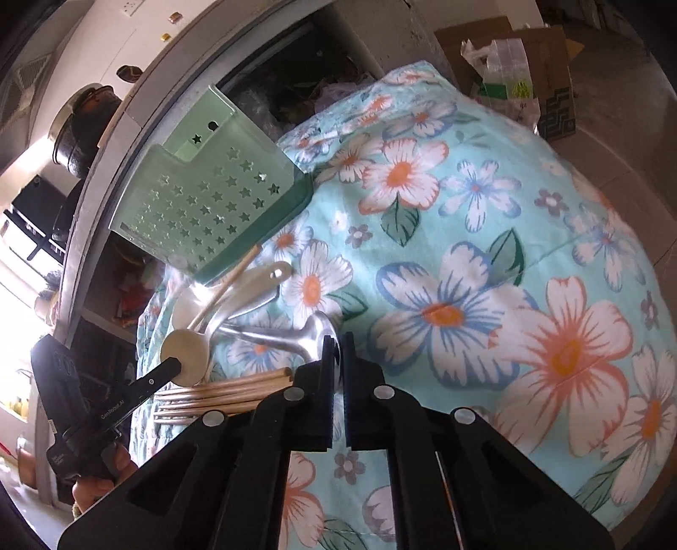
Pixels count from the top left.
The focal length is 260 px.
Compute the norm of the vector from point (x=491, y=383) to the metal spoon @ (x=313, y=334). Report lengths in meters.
0.10 m.
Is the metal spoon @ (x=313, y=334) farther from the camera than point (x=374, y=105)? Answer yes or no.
No.
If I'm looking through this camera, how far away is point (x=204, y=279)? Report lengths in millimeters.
271 mm.
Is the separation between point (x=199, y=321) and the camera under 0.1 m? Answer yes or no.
No.
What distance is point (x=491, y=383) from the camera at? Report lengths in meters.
0.08 m.
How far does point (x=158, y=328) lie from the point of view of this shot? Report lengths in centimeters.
30 cm.
